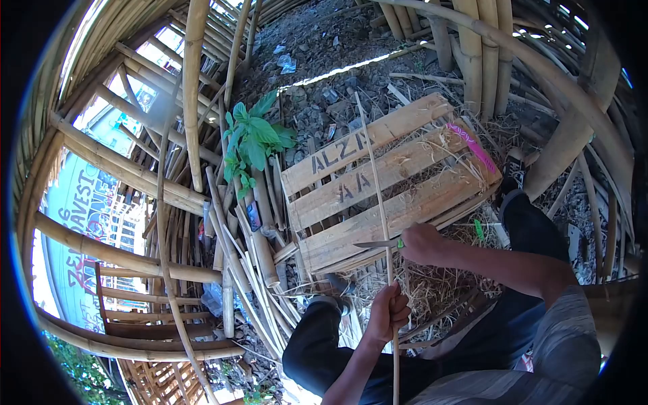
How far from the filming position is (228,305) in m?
1.06

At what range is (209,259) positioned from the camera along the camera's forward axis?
4.471 feet

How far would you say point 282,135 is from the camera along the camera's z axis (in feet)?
3.68

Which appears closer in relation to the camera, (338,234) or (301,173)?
(338,234)

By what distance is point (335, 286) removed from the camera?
876 mm

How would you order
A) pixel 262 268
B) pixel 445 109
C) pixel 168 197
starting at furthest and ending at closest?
pixel 168 197, pixel 262 268, pixel 445 109

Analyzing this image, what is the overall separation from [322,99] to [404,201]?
1132 millimetres

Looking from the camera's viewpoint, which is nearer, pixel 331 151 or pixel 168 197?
pixel 331 151

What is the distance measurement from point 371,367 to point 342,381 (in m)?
0.07

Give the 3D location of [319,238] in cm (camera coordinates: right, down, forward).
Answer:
(-3.4, 11.1, 56.9)

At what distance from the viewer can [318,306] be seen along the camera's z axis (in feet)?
2.13

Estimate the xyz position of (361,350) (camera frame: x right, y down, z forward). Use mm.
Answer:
(55, 278, 304)

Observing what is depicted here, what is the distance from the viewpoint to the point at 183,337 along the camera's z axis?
0.68 m

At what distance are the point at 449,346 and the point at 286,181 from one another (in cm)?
73.9

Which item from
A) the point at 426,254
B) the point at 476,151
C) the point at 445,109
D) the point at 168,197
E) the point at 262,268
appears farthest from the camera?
the point at 168,197

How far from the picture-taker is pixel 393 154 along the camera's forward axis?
21.43 inches

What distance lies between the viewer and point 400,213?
1.631ft

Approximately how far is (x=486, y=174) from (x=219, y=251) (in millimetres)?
1345

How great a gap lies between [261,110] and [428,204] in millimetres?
961

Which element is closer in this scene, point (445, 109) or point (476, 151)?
point (476, 151)

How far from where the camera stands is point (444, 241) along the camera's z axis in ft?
1.17

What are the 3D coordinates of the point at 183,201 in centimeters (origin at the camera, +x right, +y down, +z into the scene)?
(-101.6, 1.9, 116.3)

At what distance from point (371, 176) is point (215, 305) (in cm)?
140.8
